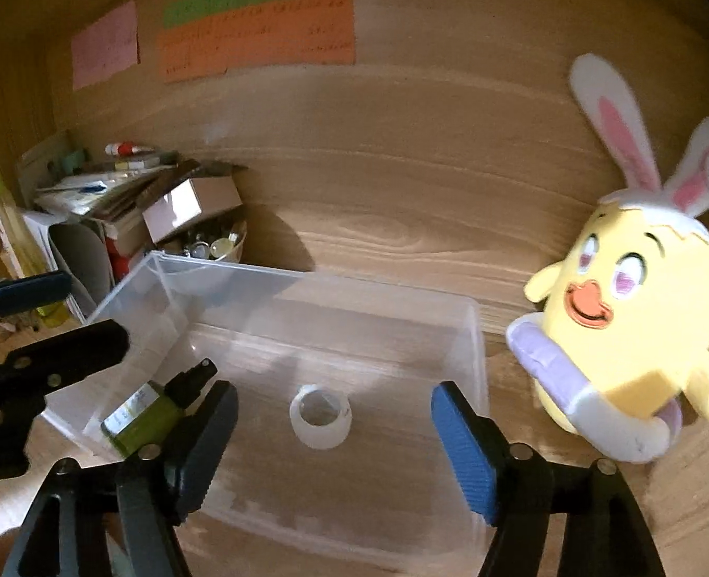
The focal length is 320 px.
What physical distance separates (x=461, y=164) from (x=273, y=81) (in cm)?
17.4

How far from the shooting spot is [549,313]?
0.688 ft

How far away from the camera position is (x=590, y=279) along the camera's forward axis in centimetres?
16.8

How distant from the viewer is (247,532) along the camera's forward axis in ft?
0.472

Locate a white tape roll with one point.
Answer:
(321, 422)

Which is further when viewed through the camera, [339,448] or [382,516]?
[339,448]

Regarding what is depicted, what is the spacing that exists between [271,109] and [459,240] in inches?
8.12

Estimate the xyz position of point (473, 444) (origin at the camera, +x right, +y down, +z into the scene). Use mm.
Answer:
(34, 43, 79)

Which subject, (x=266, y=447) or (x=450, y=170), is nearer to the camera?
(x=266, y=447)

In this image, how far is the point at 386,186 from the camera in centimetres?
27.2

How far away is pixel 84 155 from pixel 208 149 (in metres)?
0.236

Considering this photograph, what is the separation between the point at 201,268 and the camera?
0.228 m

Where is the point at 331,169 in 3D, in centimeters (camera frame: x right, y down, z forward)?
(-2.0, -10.6, 27.4)

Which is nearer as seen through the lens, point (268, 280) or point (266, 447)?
point (266, 447)

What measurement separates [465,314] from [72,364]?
21.7 cm

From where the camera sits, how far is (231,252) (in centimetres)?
27.5

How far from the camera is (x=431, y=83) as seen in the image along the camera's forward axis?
0.681 feet

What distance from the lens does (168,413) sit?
0.165 metres
